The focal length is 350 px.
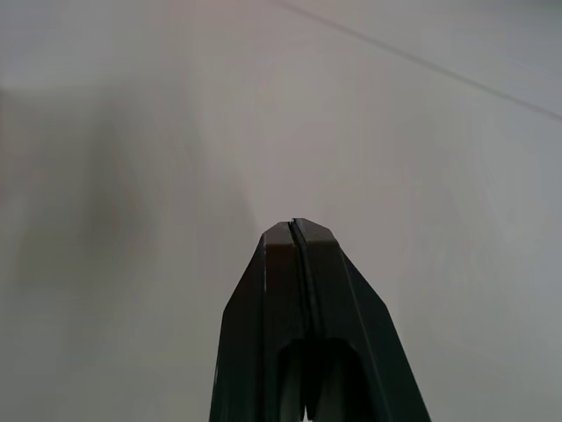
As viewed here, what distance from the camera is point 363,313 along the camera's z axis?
0.062m

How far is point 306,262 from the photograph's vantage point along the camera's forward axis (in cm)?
6.9

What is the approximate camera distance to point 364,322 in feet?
0.200

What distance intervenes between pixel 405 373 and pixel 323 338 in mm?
14

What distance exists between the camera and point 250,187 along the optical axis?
154 millimetres

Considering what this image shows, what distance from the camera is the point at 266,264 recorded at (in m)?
0.070

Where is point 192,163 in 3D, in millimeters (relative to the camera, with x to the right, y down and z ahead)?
(-39, -21, 162)

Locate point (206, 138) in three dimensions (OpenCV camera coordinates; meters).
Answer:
(-0.034, -0.034, 0.172)

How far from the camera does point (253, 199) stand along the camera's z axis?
15.0cm

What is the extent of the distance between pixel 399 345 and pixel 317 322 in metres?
0.015

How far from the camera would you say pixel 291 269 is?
2.73 inches

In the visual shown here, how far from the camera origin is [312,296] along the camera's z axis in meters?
0.062

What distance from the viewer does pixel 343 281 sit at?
0.066 m

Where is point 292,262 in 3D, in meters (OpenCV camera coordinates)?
(0.004, 0.011, 0.071)
